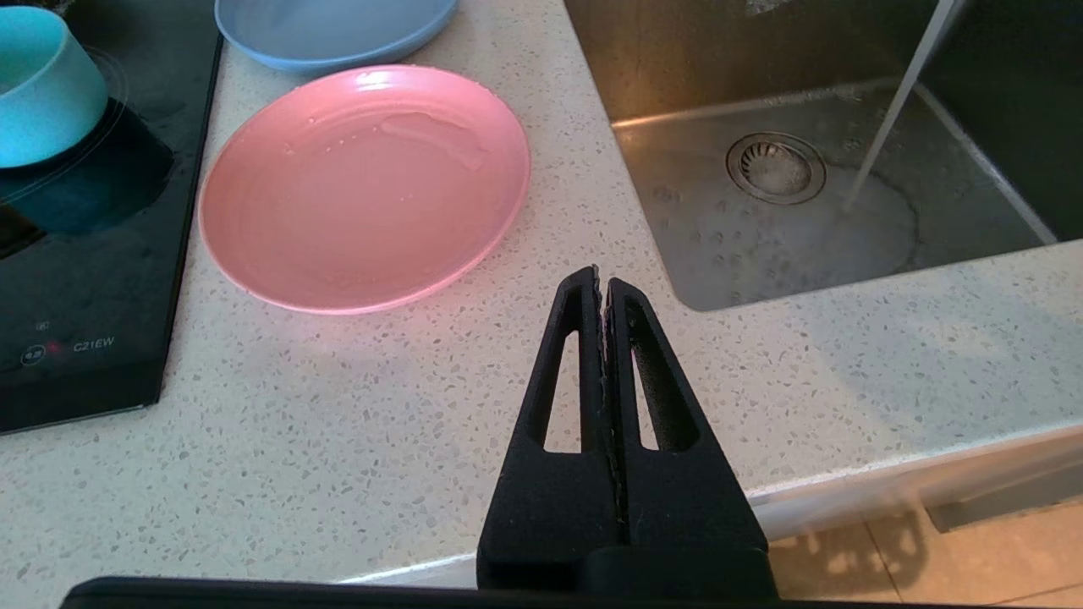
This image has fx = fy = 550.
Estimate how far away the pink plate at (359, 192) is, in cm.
33.1
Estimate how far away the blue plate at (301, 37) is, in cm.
41.7
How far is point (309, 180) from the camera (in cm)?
36.9
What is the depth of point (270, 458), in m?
0.27
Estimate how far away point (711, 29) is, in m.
0.62
